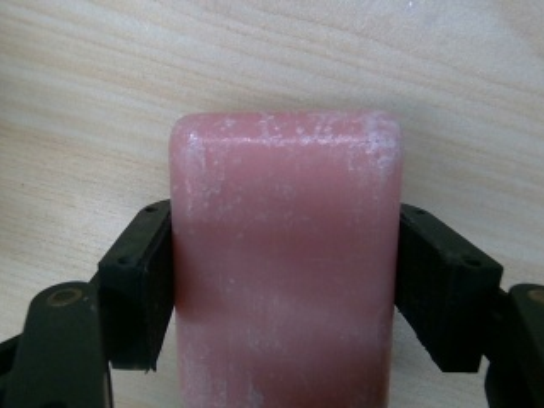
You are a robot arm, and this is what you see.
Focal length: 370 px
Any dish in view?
No.
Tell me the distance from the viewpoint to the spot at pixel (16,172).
The spot at pixel (16,172) sits about 0.114 m away.
